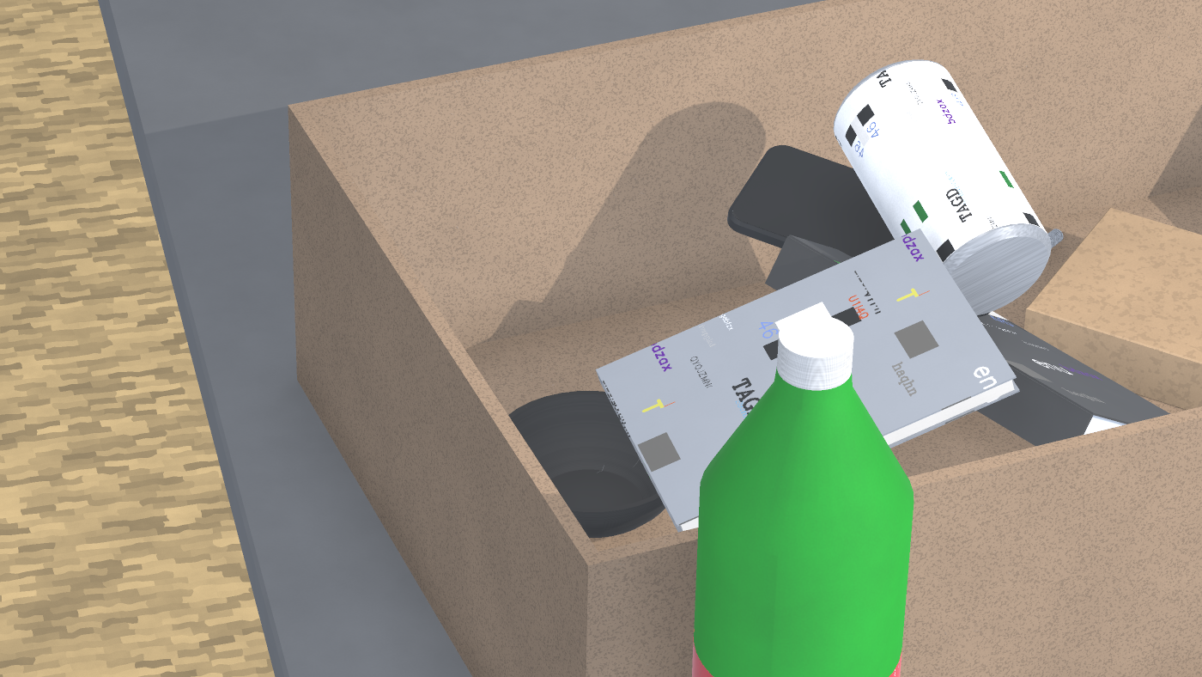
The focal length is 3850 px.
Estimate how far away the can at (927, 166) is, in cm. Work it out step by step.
Actual span ≈ 13.4 cm
Edges: (871, 74), (1011, 302)
Span in pixels = sqrt((1011 - 871)^2 + (302 - 74)^2) = 268 px
Depth = focal length * actual span / span in pixels = 3850 * 13.4 / 268 = 192.5 cm
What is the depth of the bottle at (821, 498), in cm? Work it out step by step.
Actual span ≈ 8.7 cm
Edges: (700, 493), (913, 502)
Span in pixels = sqrt((913 - 700)^2 + (502 - 493)^2) = 213 px
Depth = focal length * actual span / span in pixels = 3850 * 8.7 / 213 = 157.3 cm
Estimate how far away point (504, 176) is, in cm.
200.8
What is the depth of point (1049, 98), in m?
2.124
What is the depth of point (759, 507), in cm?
154.7
